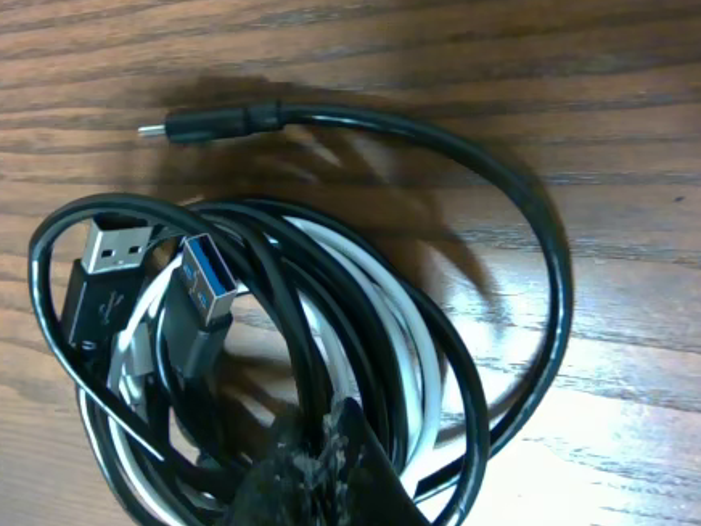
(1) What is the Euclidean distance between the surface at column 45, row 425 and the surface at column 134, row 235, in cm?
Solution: ~11.7 cm
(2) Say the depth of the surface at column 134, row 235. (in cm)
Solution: ~10.7 cm
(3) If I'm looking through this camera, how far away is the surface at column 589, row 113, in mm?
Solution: ~100 mm
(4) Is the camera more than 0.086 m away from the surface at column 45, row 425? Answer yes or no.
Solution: yes
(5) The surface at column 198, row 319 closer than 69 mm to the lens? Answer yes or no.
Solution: no
